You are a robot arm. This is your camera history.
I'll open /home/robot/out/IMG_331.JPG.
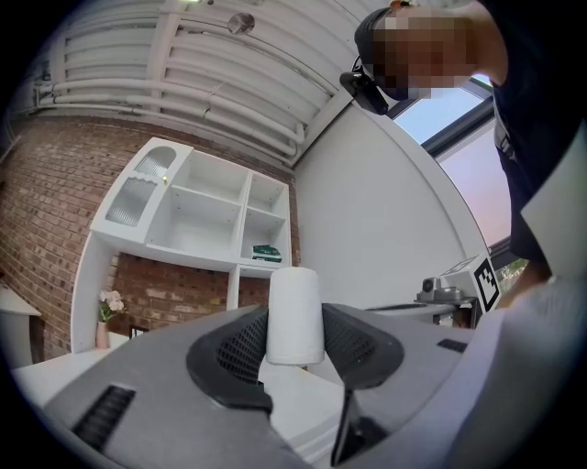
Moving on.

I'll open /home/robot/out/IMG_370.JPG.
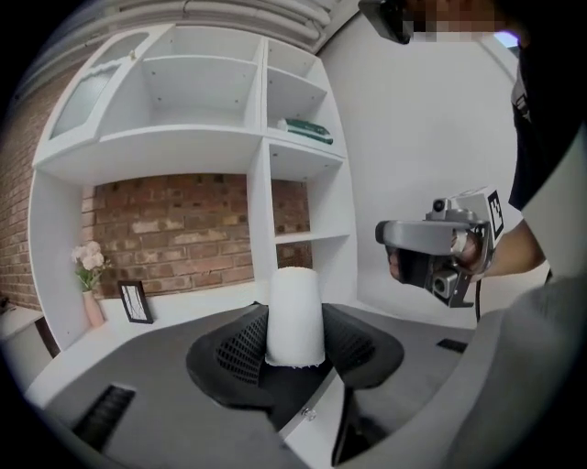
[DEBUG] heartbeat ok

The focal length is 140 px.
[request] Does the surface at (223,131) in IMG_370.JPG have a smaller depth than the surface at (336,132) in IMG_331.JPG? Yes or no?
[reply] Yes.
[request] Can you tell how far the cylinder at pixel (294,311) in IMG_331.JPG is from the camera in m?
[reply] 0.094
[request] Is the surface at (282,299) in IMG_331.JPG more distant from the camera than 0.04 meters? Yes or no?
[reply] Yes.
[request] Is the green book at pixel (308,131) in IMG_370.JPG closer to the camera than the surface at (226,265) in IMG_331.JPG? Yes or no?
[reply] Yes.
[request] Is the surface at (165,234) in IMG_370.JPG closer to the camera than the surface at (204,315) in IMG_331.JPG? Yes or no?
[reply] Yes.
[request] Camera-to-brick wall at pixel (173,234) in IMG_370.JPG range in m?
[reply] 0.438
